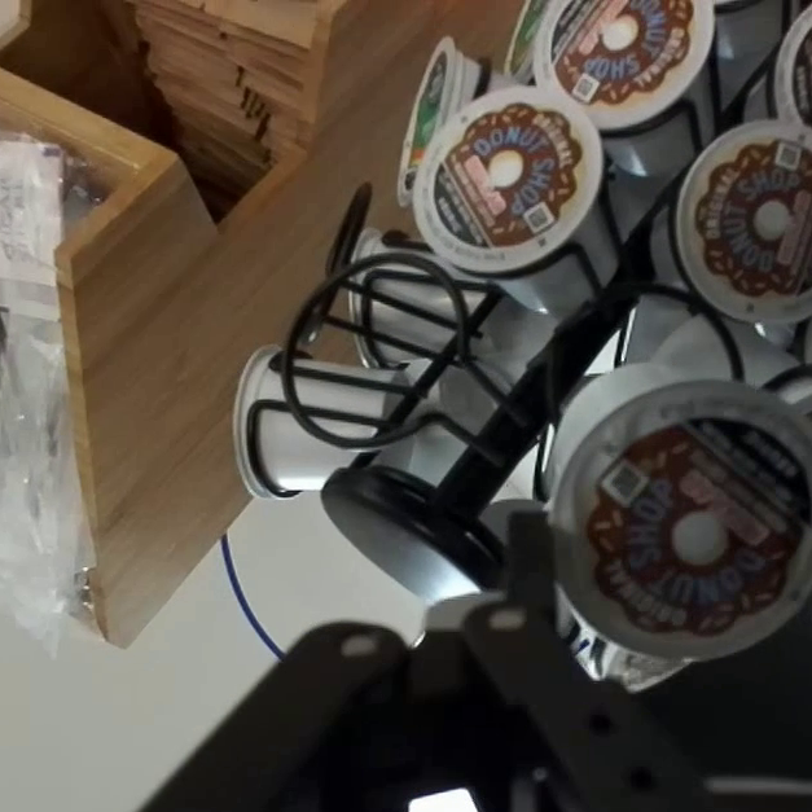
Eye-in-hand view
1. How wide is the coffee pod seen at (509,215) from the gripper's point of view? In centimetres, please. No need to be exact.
5 cm
